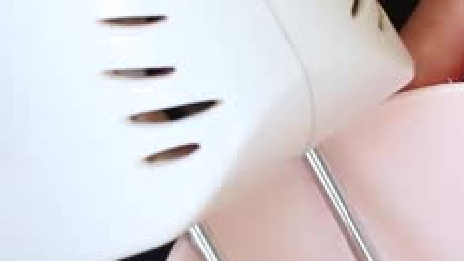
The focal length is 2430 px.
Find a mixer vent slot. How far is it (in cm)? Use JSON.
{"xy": [174, 112], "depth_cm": 87.9}
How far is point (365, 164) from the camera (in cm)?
100.1
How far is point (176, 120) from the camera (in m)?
0.865
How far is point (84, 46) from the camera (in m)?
0.859
